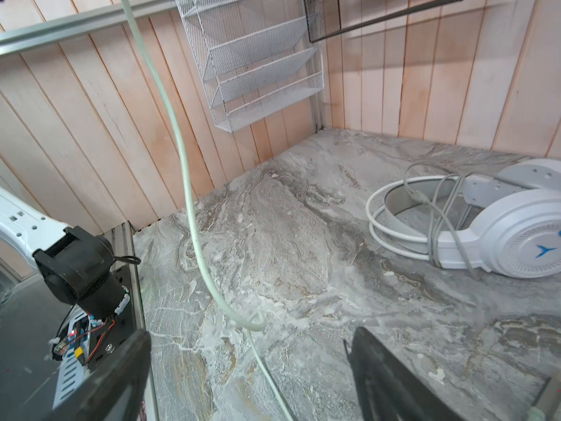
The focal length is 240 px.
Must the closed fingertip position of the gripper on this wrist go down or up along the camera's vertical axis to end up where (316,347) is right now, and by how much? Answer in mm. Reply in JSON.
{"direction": "down", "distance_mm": 103}

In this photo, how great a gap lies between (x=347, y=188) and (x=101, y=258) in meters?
0.473

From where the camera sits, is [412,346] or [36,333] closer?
[412,346]

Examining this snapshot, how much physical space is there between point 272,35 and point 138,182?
513mm

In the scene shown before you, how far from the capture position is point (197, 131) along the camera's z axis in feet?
2.219

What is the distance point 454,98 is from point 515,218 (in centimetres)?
40.8

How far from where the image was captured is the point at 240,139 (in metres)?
0.766

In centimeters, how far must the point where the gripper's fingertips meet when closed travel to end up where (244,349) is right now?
24.1

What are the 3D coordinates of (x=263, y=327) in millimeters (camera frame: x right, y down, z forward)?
(-24, 143, 309)

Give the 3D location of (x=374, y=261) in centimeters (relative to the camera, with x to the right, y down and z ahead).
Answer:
(13.5, 7.0, 37.1)

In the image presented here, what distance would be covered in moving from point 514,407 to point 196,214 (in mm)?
559

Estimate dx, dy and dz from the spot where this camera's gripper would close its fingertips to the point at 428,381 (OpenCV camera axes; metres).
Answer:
(0.155, 0.105, 0.158)

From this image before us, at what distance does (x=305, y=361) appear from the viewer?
0.280 metres

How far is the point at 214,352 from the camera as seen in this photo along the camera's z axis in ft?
1.001

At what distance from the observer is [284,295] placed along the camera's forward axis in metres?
0.352

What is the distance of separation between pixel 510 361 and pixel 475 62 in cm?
51.5

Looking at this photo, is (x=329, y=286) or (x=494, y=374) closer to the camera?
(x=494, y=374)

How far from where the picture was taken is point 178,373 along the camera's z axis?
291mm

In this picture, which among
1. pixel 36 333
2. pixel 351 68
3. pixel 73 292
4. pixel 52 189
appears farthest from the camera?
pixel 351 68

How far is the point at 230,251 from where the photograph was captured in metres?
0.451

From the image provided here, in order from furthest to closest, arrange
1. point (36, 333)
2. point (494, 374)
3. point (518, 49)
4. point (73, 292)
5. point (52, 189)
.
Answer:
point (52, 189)
point (518, 49)
point (36, 333)
point (73, 292)
point (494, 374)

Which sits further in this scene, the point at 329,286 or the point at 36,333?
the point at 36,333

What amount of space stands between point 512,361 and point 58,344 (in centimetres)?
58.3

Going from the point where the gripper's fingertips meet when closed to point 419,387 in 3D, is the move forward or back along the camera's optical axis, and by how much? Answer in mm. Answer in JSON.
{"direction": "back", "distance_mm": 22}

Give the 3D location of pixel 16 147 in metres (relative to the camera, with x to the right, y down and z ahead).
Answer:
(-0.596, -0.134, 0.454)

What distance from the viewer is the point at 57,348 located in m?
0.333

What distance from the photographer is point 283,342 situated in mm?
300
